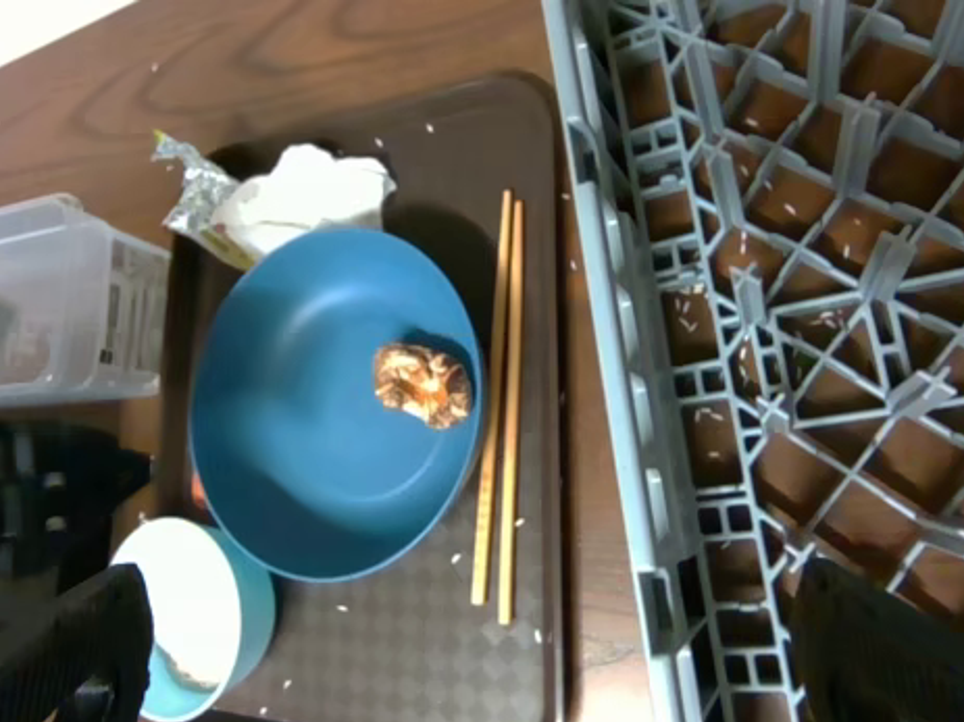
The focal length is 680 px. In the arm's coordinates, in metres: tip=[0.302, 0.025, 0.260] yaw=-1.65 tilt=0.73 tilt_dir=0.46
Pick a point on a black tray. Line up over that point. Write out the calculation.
Black tray: pixel (407, 673)
Going straight down, the gripper lands at: (692, 539)
Error right in the picture ~ -0.168 m
Error up in the picture ~ -0.084 m
Picture right, in the arm's axes = (cos(yaw), sin(yaw)) = (cos(-1.65), sin(-1.65)) = (-0.079, -0.997)
Picture up, in the arm's axes = (-sin(yaw), cos(yaw)) = (0.997, -0.079)
Move = error right * picture right + error up * picture up = -0.168 * (-0.079, -0.997) + (-0.084) * (0.997, -0.079) = (-0.070, 0.174) m
Target = tip + move = (0.302, 0.025) + (-0.070, 0.174) = (0.232, 0.199) m
Length of the move = sqrt((-0.070)**2 + 0.174**2) = 0.188 m
Lined up before the move (within 0.02 m)? 0.188 >= 0.02, so no
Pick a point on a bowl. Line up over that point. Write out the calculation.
Bowl: pixel (332, 477)
Going straight down, the gripper lands at: (692, 539)
Error right in the picture ~ -0.224 m
Error up in the picture ~ 0.028 m
Picture right, in the arm's axes = (cos(yaw), sin(yaw)) = (cos(-1.65), sin(-1.65)) = (-0.079, -0.997)
Picture up, in the arm's axes = (-sin(yaw), cos(yaw)) = (0.997, -0.079)
Move = error right * picture right + error up * picture up = -0.224 * (-0.079, -0.997) + 0.028 * (0.997, -0.079) = (0.046, 0.221) m
Target = tip + move = (0.302, 0.025) + (0.046, 0.221) = (0.348, 0.246) m
Length of the move = sqrt(0.046**2 + 0.221**2) = 0.226 m
Lined up before the move (within 0.02 m)? 0.226 >= 0.02, so no
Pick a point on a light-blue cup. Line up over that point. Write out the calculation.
Light-blue cup: pixel (207, 583)
Going straight down, the gripper lands at: (692, 539)
Error right in the picture ~ -0.294 m
Error up in the picture ~ -0.038 m
Picture right, in the arm's axes = (cos(yaw), sin(yaw)) = (cos(-1.65), sin(-1.65)) = (-0.079, -0.997)
Picture up, in the arm's axes = (-sin(yaw), cos(yaw)) = (0.997, -0.079)
Move = error right * picture right + error up * picture up = -0.294 * (-0.079, -0.997) + (-0.038) * (0.997, -0.079) = (-0.015, 0.296) m
Target = tip + move = (0.302, 0.025) + (-0.015, 0.296) = (0.287, 0.321) m
Length of the move = sqrt((-0.015)**2 + 0.296**2) = 0.296 m
Lined up before the move (within 0.02 m)? 0.296 >= 0.02, so no
